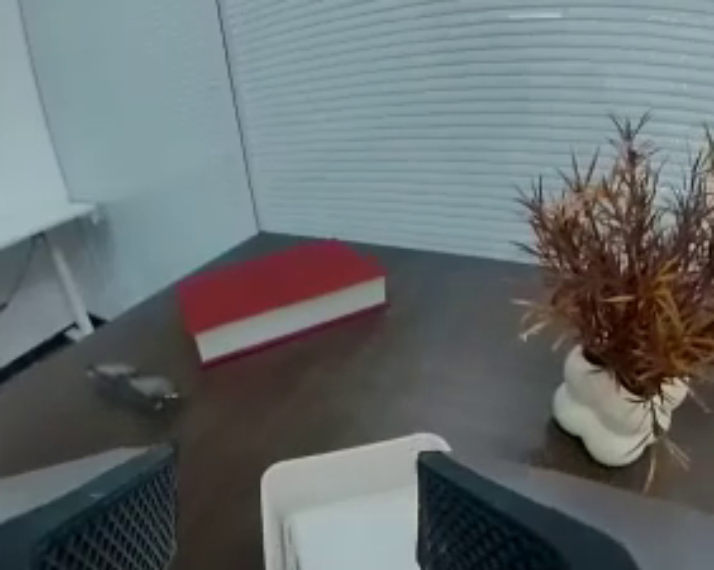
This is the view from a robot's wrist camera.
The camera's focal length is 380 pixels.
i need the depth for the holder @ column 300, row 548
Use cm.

roughly 24.4 centimetres

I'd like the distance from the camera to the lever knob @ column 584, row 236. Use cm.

not visible

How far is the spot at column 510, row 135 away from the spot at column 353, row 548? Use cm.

roughly 63.7 centimetres

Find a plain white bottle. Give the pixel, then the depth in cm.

no plain white bottle in this image

